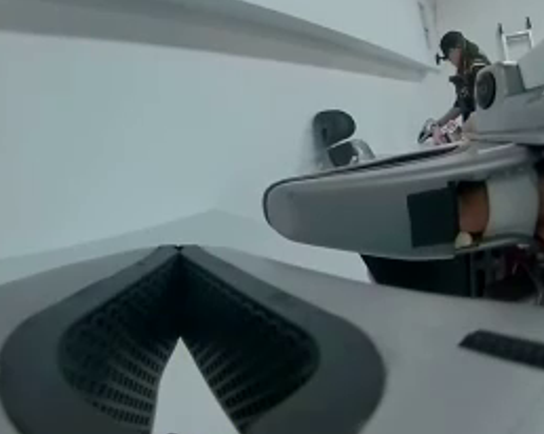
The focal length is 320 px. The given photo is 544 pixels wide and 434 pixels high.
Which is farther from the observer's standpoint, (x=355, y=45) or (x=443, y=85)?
(x=443, y=85)

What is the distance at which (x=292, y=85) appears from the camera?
1.34m

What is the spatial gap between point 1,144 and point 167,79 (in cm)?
51.5

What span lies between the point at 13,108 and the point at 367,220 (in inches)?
30.43

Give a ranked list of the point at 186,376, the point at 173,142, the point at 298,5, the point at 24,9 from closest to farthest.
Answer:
the point at 186,376
the point at 24,9
the point at 173,142
the point at 298,5

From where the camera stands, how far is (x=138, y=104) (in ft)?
2.60

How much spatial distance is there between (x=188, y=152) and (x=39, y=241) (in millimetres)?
506

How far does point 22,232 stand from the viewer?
2.053ft

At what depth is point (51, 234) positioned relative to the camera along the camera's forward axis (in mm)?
684

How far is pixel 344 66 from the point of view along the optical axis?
1.71 m

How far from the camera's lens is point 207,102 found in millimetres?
988

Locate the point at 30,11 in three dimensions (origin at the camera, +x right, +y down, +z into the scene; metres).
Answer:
(-0.572, -0.463, 0.501)

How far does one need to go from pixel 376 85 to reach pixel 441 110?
2086 millimetres

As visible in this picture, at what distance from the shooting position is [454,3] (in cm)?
294.7

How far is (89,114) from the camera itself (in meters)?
0.69

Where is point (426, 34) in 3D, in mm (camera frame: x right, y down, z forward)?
(1621, -1613, 2775)

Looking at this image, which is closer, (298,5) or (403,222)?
(403,222)

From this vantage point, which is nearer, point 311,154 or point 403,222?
point 403,222

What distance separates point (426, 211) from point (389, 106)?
2.40m

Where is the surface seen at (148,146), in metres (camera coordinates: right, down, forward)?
(-0.345, -0.188, 0.847)

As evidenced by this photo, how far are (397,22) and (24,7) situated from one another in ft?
7.94

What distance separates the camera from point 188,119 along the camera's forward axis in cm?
94.0

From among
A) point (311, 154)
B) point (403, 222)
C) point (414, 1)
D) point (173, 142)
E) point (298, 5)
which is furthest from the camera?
point (414, 1)
